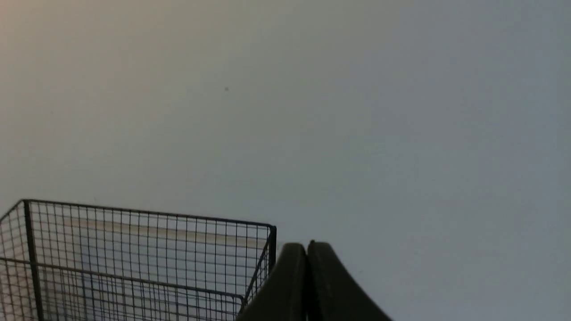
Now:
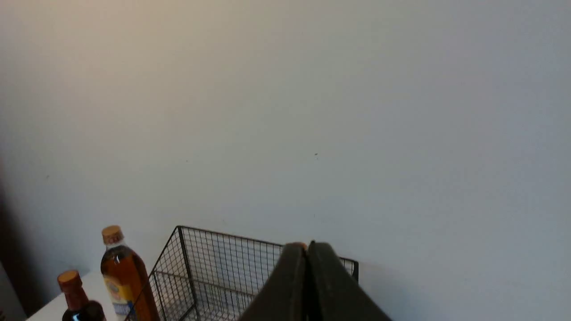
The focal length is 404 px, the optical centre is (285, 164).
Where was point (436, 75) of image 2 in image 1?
out of view
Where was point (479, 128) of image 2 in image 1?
out of view
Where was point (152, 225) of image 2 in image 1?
out of view
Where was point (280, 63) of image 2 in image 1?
out of view
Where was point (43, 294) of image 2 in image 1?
out of view
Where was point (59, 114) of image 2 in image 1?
out of view
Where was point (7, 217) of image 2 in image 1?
out of view
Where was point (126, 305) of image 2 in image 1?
out of view
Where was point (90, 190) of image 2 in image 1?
out of view
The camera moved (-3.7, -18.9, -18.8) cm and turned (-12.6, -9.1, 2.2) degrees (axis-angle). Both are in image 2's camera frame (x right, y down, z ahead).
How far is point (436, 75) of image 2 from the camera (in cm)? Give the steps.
Same point in image 1: out of view, so can't triangulate
Depth by eye ~ 48.3 cm
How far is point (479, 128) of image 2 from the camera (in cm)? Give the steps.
Same point in image 1: out of view, so can't triangulate
Depth by eye ~ 48.7 cm
